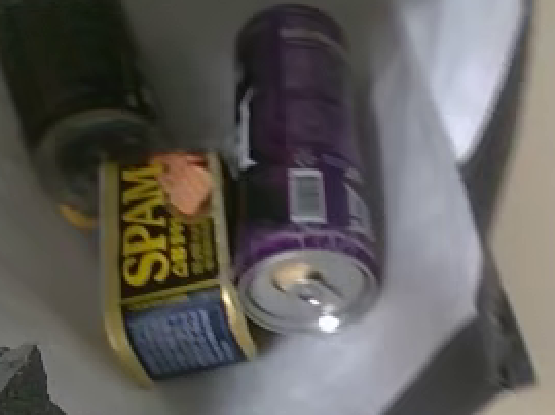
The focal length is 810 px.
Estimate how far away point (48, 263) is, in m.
0.340
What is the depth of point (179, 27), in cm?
42.5
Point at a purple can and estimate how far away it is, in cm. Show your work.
Pixel: (305, 255)
Edges: (245, 169), (362, 169)
Span in pixels = 362 - 245 = 117 px
Actual span ≈ 4.7 cm
Distance = focal length · actual span / span in pixels = 810 · 4.7 / 117 = 32.5 cm
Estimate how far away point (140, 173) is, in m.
0.341
